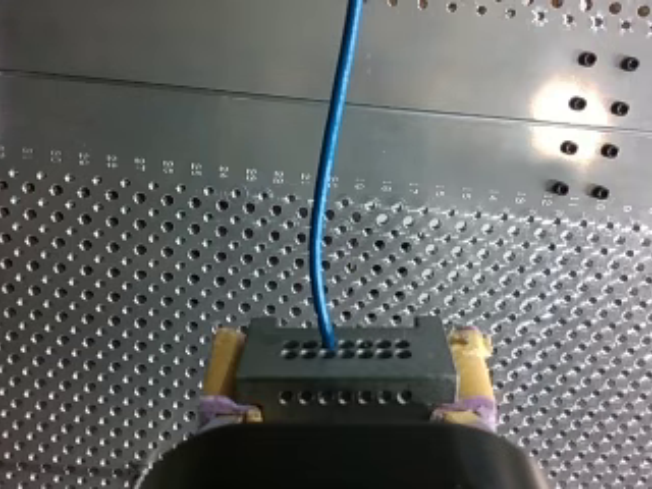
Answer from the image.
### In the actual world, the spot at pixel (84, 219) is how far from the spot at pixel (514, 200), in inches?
About 12.6 in apart.

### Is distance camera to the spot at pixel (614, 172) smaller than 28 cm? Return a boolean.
false

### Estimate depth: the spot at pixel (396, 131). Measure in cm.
It's about 44.0 cm away.

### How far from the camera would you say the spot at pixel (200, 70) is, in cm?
43.0 cm, roughly.

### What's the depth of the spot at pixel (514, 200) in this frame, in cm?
About 45.4 cm from the camera.

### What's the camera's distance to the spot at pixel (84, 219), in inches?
18.3 in or so.

